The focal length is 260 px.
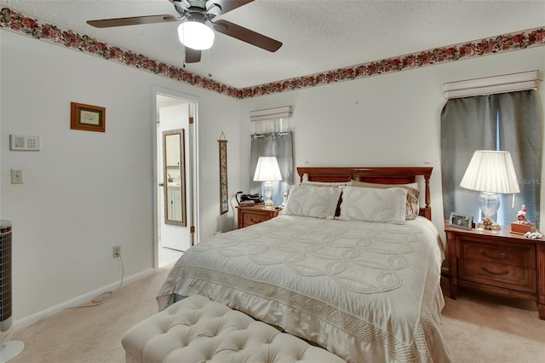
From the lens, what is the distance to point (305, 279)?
4.37 feet

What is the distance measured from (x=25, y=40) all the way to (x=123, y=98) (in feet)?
2.64

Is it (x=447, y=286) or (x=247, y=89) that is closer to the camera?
(x=447, y=286)

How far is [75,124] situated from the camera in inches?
93.4

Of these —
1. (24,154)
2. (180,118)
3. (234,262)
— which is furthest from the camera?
(180,118)

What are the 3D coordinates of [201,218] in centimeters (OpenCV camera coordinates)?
(-99, 52, 367)

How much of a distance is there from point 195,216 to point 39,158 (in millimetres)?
1846

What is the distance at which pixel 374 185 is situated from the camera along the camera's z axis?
2869 mm

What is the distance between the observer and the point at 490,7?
204 centimetres

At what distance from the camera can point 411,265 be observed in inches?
57.6

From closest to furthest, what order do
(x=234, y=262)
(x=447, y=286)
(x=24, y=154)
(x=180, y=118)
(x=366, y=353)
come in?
(x=366, y=353) < (x=234, y=262) < (x=24, y=154) < (x=447, y=286) < (x=180, y=118)

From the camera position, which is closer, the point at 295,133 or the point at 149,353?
the point at 149,353

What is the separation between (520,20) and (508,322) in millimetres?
2490

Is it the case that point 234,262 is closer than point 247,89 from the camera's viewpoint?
Yes

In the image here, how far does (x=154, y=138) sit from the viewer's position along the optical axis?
119 inches

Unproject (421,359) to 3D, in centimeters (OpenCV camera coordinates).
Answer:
(58, 68, 101)

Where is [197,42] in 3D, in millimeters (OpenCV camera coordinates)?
(-464, -868, 1636)

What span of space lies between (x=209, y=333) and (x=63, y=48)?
265 centimetres

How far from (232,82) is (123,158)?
1889 mm

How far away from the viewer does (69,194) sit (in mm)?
2357

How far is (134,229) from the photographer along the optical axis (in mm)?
2879

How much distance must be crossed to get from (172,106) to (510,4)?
3754 millimetres

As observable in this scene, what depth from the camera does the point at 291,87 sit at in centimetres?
376
